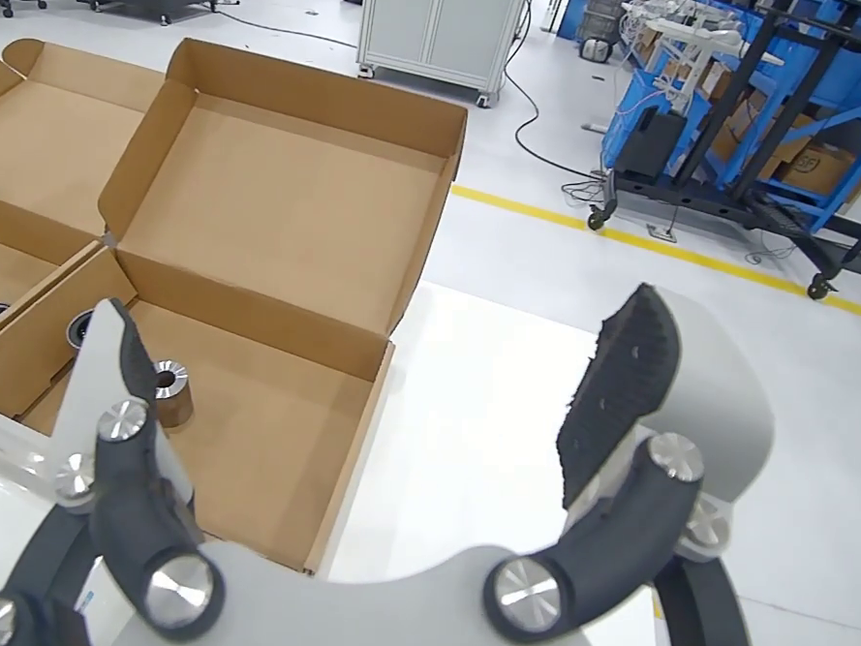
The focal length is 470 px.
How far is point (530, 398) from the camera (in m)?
0.493
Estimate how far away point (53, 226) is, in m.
0.505
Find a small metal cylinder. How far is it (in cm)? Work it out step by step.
Pixel: (172, 395)
Edges: (173, 360), (175, 426)
Apparent size = sqrt((175 - 173)^2 + (426 - 360)^2) = 66 px
True size: about 6.0 cm
Depth = focal length * true size / apparent size = 470 * 6.0 / 66 = 42.7 cm
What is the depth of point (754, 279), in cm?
181.2
